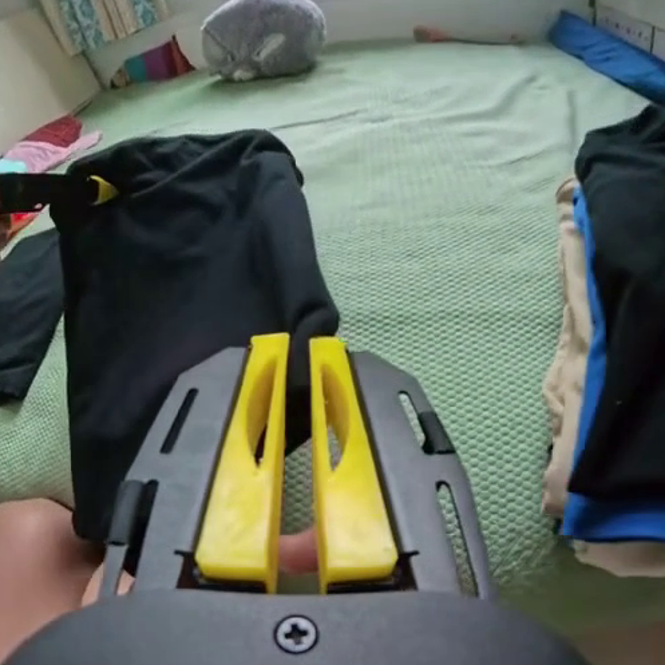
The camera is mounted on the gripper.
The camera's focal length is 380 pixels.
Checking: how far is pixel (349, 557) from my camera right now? 6.0 cm
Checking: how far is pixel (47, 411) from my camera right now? 35.6 cm
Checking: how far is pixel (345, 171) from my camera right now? 53.3 cm
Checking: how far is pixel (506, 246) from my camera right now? 38.4 cm
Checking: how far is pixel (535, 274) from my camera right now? 35.4 cm
